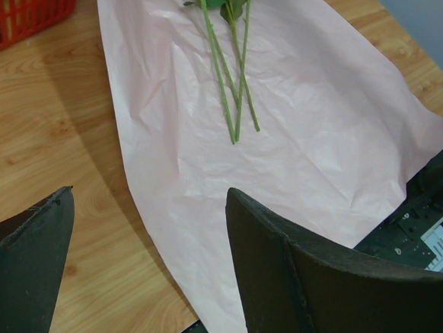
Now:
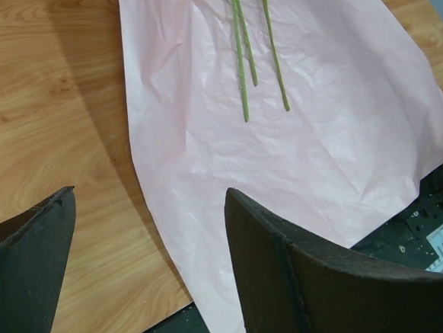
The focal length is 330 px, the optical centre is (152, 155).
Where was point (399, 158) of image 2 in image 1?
[383, 163]
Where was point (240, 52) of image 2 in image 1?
[221, 81]
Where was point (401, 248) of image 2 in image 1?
[397, 250]
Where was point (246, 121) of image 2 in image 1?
[233, 143]
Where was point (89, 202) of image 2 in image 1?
[93, 231]
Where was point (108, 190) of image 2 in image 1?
[110, 218]
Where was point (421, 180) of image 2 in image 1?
[407, 183]
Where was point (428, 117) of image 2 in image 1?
[406, 123]
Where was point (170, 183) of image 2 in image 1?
[167, 207]
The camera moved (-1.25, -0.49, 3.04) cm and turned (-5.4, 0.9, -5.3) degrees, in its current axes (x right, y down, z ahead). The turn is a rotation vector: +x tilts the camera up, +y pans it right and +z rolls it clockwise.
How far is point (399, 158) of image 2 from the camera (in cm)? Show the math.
Match in image 1: (383, 163)
Lens distortion: too large to triangulate
Estimated depth ≈ 43.9 cm
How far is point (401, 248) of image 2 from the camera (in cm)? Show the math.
Match in image 1: (397, 250)
Lens distortion: small
Without the rotation = (397, 250) rotated by (5.4, -0.9, 5.3) degrees = (375, 237)
Disparity in x = 375 − 401 = -26 px
Pixels from centre = 375 − 152 = 223 px
Depth = (focal length × move right − pixels from centre × move ahead) / disparity = (330 × (-1.25) − 223 × 3.04) / (-26) = (-412.5 − 677.92) / (-26) = -1090.42 / (-26) = 41.9 cm
